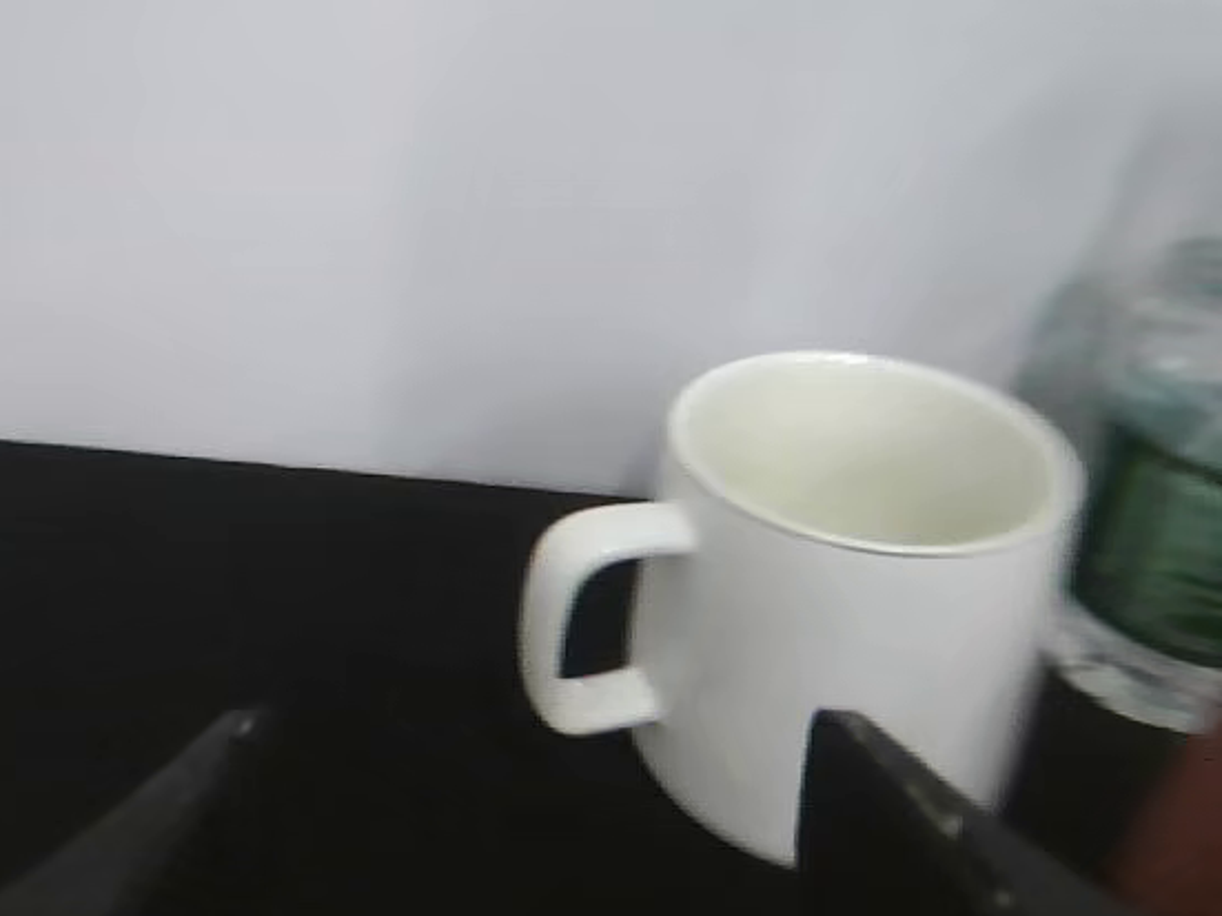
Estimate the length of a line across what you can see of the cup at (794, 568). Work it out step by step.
Actual size ≈ 11.1 cm
Edge pixels: (725, 837), (851, 354)
Apparent size = sqrt((851 - 725)^2 + (837 - 354)^2) = 499 px
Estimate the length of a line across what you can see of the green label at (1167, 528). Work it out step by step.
Actual size ≈ 4.5 cm
Edge pixels: (1142, 641), (1183, 459)
Apparent size = sqrt((1183 - 1142)^2 + (641 - 459)^2) = 187 px
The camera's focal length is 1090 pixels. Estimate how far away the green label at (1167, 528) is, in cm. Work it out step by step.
Depth = focal length * actual size / apparent size = 1090 * 4.5 / 187 = 26.2 cm
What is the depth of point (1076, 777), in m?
0.247
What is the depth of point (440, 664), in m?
0.272
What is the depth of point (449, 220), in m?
0.310
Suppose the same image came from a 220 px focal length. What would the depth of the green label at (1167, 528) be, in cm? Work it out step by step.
Depth = focal length * actual size / apparent size = 220 * 4.5 / 187 = 5.3 cm
